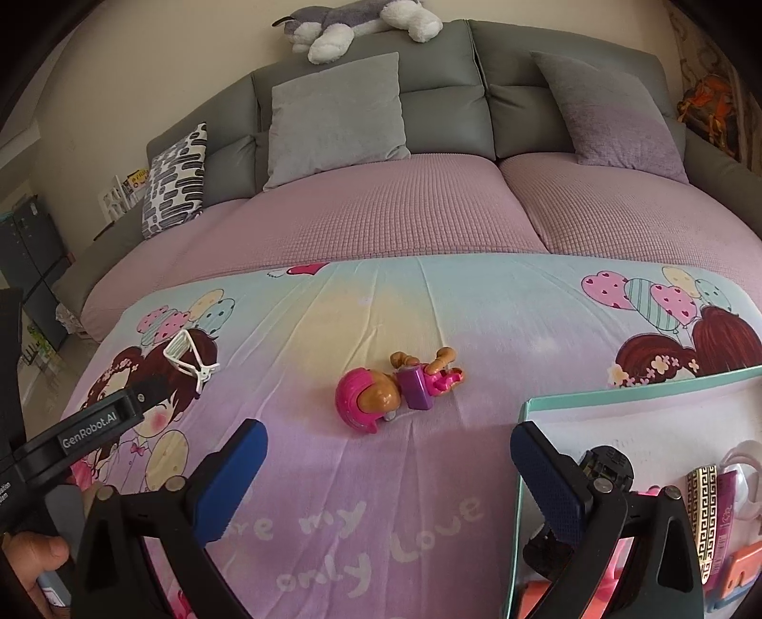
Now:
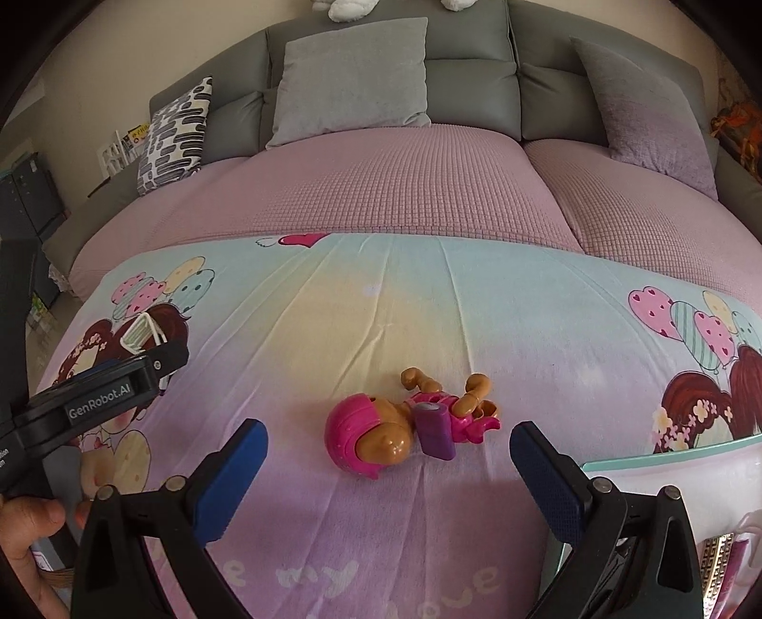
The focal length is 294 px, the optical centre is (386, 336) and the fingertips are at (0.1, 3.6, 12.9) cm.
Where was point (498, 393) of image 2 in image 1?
[469, 365]
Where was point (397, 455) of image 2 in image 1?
[387, 404]
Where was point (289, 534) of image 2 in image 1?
[310, 488]
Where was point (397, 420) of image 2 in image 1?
[387, 381]
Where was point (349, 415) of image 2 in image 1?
[351, 380]
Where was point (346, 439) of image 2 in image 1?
[350, 396]
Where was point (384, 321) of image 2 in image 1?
[376, 322]
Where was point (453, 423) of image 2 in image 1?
[427, 380]
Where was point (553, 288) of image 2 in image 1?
[512, 283]
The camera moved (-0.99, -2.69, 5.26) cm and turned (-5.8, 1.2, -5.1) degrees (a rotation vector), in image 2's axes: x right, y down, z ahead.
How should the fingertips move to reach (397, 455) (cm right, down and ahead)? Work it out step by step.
Same point in image 1: (387, 404)
Lens distortion: small
With the camera's turn undone = (387, 404) rotated by (5.8, -1.2, 5.1) degrees = (376, 373)
Parallax in y = 373 - 455 = -82 px
Pixels from centre = 373 - 336 = 37 px
Depth = (focal length * move down - pixels from centre * move ahead) / parallax = (294 * (-2.69) - 37 * 5.26) / (-82) = (-790.86 - 194.62) / (-82) = -985.48 / (-82) = 12.0 cm
Right of the camera: about 0.5 cm
Down from the camera: about 5.2 cm
Offset = (right, down, depth) - fingertips = (0.5, 5.2, 12.0) - (0.1, 3.6, 12.9) = (0.4, 1.6, -0.9) cm
Is that point where the fingertips would close? maybe
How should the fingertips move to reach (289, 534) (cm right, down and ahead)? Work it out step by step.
Same point in image 1: (310, 488)
Lens distortion: too large to triangulate
Depth by eye: about 11.8 cm
Right of the camera: about -4.9 cm
Down from the camera: about 10.0 cm
Offset = (right, down, depth) - fingertips = (-4.9, 10.0, 11.8) - (0.1, 3.6, 12.9) = (-5.0, 6.4, -1.1) cm
Is that point where the fingertips would close? no
